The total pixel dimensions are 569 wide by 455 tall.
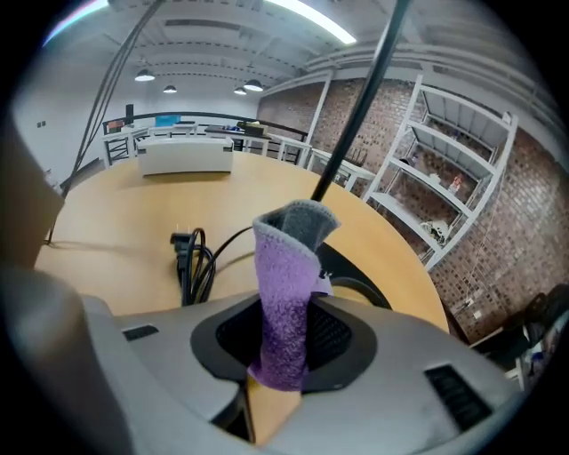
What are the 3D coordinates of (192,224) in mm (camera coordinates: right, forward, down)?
(-139, 178, 1)

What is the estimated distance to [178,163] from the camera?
256 millimetres

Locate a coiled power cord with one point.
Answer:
[191,262]

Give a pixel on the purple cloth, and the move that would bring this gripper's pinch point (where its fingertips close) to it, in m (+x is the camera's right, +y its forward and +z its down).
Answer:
[286,312], offset (0.008, -0.032, 0.002)

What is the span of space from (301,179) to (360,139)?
7.309 feet

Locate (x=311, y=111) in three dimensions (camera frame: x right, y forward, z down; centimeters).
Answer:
(65.5, 266.6, -274.6)

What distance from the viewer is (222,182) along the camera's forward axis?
296 mm

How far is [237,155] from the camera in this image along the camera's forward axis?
509mm

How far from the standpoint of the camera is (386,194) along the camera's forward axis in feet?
5.01

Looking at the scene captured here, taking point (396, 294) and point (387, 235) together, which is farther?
point (387, 235)

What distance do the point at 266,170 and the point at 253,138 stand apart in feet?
4.41

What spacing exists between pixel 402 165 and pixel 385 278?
54.67 inches

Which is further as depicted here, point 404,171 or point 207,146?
point 404,171

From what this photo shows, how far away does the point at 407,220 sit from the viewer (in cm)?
100.4

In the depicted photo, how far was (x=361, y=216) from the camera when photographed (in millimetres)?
350

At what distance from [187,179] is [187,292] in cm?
28.4

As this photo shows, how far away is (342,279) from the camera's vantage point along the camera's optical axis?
15.3cm

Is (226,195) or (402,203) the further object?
(402,203)

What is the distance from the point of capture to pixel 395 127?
132.8cm
